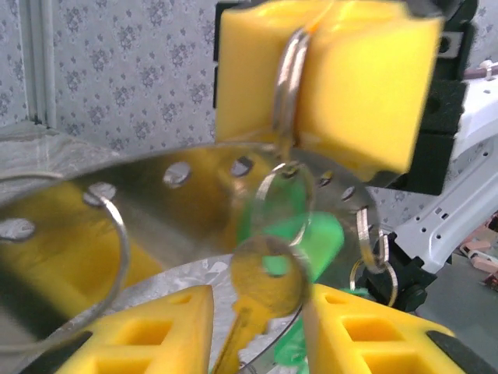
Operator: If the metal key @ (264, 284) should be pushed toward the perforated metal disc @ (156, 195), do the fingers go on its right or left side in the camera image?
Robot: right
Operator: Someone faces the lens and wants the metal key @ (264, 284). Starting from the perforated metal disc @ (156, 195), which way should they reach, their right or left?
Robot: left
